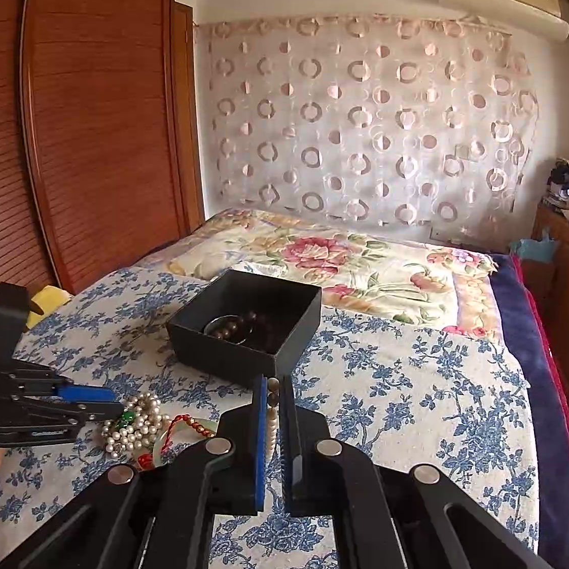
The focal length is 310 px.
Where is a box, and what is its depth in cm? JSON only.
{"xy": [289, 306], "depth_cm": 37.8}
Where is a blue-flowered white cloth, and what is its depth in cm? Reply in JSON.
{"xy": [411, 395], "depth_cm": 28.8}
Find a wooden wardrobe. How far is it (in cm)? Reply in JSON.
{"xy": [25, 159], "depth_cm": 64.6}
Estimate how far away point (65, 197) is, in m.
0.82
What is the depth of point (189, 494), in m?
0.06
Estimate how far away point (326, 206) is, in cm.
210.4
